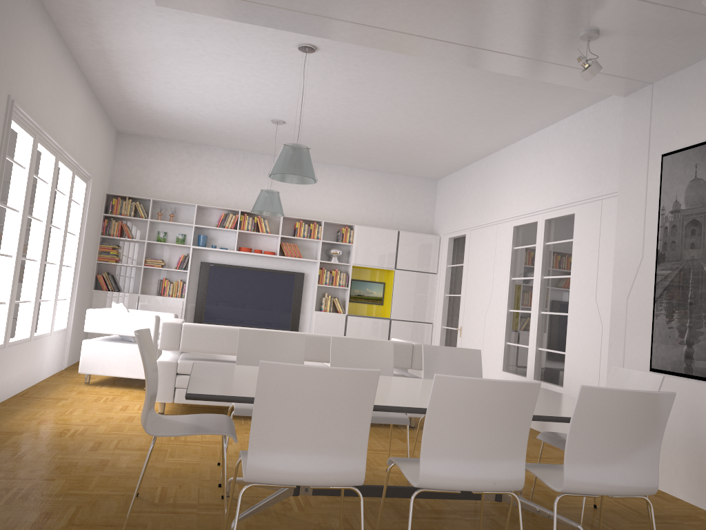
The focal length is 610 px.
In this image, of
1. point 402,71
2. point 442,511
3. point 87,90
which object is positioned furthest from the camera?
point 87,90

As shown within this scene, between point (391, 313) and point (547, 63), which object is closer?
point (547, 63)

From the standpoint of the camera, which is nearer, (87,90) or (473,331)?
(87,90)

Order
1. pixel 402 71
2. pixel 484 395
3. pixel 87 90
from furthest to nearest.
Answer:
pixel 87 90, pixel 402 71, pixel 484 395

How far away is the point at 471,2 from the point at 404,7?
0.48 metres

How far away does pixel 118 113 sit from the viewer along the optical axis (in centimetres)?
854

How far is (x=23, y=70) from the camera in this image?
16.5 ft

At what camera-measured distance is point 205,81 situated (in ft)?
22.5

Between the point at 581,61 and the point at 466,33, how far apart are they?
0.88 metres

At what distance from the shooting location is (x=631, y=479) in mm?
2676

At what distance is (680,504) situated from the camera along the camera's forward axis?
433 centimetres

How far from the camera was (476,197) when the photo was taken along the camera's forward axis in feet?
29.8

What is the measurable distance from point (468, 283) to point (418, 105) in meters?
3.08

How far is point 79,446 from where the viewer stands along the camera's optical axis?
427 centimetres

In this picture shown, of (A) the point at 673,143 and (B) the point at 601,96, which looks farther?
(B) the point at 601,96

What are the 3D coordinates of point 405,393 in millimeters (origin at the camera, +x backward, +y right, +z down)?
(-3327, 287, 766)

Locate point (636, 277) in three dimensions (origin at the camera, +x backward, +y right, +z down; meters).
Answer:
(-5.23, 2.42, 0.21)

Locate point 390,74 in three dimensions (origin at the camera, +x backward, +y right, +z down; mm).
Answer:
(-6130, 377, -1783)

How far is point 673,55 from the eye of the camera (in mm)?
4724

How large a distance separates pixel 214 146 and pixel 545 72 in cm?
607

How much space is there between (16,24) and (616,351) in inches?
221

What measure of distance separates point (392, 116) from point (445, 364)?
3.80 meters

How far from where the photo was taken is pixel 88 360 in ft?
22.1
